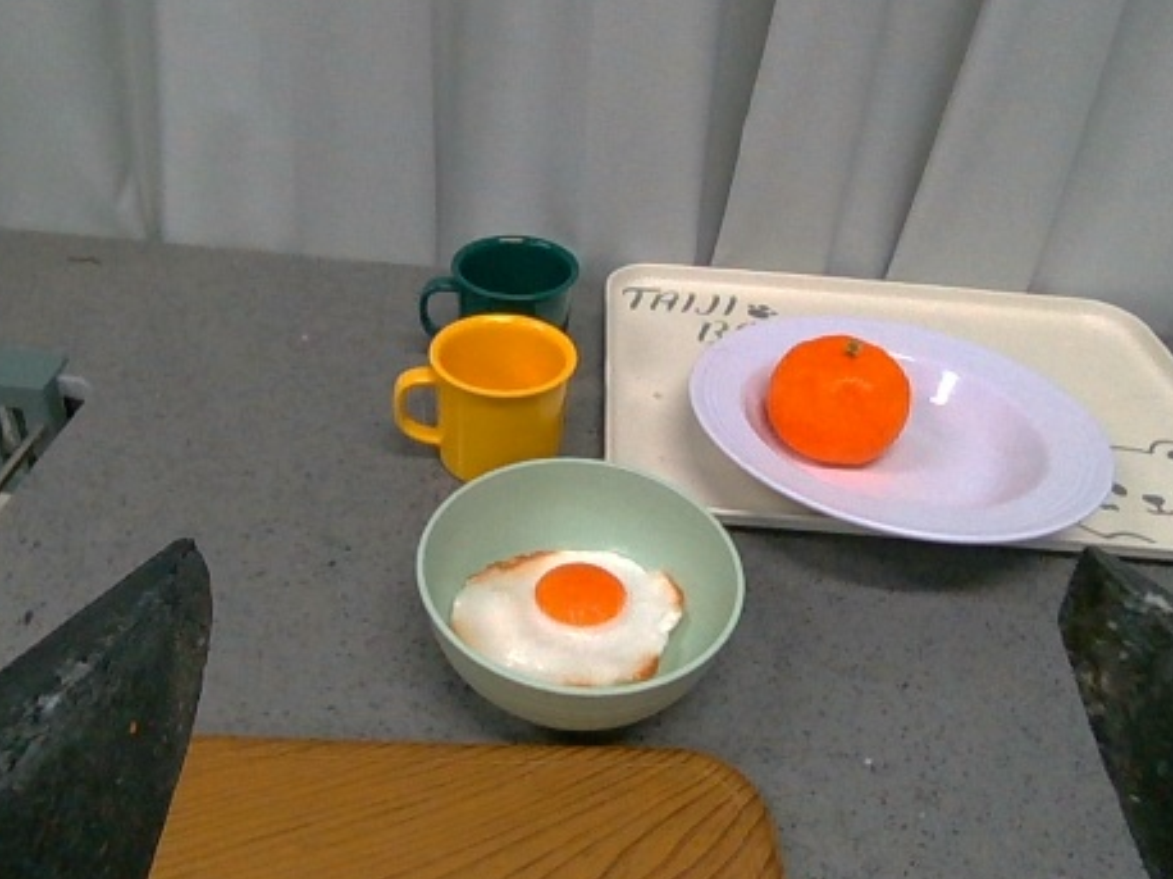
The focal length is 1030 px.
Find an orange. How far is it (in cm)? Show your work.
Position in the image: (838, 395)
Endpoints: (775, 374), (903, 426)
Size in the image = √((903 − 775)² + (426 − 374)²) = 138 px
Physical size ≈ 7.3 cm
Depth = focal length × physical size / size in the image = 1030 × 7.3 / 138 = 54.5 cm
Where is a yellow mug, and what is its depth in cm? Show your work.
Position in the image: (498, 370)
Endpoints: (398, 377), (564, 411)
Size in the image = √((564 − 398)² + (411 − 377)²) = 169 px
Physical size ≈ 8.8 cm
Depth = focal length × physical size / size in the image = 1030 × 8.8 / 169 = 53.6 cm
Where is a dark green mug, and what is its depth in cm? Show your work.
Position in the image: (526, 275)
Endpoints: (425, 287), (578, 278)
Size in the image = √((578 − 425)² + (287 − 278)²) = 153 px
Physical size ≈ 9.3 cm
Depth = focal length × physical size / size in the image = 1030 × 9.3 / 153 = 62.6 cm
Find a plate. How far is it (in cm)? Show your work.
Position in the image: (1000, 460)
Endpoints: (694, 365), (1104, 493)
Size in the image = √((1104 − 694)² + (493 − 365)²) = 430 px
Physical size ≈ 22.7 cm
Depth = focal length × physical size / size in the image = 1030 × 22.7 / 430 = 54.4 cm
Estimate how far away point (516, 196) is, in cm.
73.2
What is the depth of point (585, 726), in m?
0.391
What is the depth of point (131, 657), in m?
0.082
